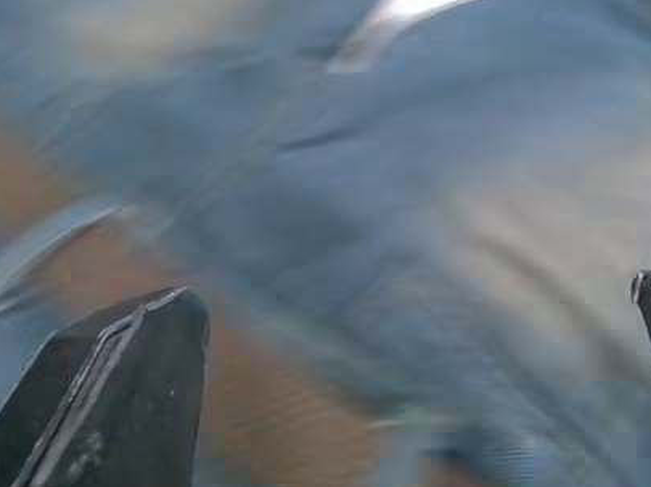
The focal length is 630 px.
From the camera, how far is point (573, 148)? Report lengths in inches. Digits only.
10.7
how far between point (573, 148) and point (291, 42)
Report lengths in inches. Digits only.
6.2
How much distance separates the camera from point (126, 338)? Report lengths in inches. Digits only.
2.9
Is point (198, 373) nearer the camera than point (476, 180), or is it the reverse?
point (198, 373)
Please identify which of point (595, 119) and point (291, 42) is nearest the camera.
point (595, 119)
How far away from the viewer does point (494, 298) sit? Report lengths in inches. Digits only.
9.1
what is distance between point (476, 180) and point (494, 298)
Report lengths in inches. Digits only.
2.4
